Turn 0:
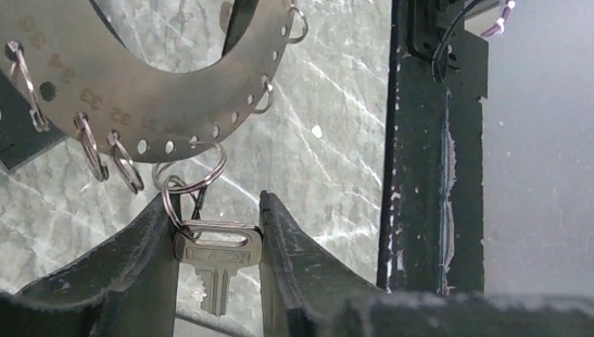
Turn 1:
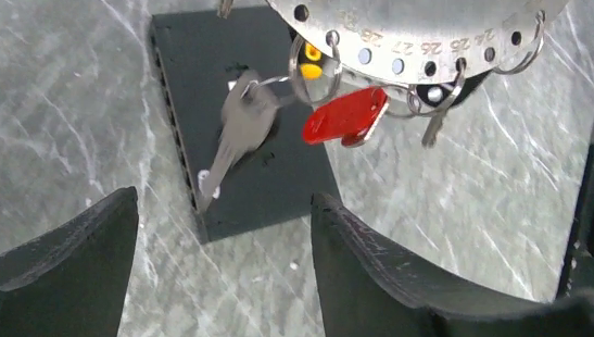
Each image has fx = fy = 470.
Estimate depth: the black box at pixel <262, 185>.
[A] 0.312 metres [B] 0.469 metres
[A] 0.312 metres
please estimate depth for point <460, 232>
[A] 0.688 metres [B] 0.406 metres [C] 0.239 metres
[B] 0.406 metres
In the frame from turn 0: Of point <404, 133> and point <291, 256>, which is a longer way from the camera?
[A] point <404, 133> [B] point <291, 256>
[A] point <404, 133>
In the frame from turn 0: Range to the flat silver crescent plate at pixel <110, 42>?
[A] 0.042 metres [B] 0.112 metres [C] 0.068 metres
[B] 0.112 metres
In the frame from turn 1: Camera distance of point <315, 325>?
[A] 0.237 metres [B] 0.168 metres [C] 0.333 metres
[C] 0.333 metres
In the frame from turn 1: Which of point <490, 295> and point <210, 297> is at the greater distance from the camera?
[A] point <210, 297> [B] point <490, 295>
[A] point <210, 297>
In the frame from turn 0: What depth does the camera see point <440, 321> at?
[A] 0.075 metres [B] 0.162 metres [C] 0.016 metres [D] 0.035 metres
[D] 0.035 metres
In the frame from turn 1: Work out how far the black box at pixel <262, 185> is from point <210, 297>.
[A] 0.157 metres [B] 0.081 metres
[B] 0.081 metres
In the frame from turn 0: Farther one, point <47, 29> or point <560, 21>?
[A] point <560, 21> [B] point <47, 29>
[A] point <560, 21>
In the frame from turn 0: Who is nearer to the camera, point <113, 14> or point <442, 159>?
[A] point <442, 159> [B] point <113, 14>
[B] point <113, 14>
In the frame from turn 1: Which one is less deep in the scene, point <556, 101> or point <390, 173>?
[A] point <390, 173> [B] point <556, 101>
[A] point <390, 173>
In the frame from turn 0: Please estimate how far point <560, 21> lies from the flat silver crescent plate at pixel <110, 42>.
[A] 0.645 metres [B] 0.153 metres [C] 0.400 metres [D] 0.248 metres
[A] 0.645 metres
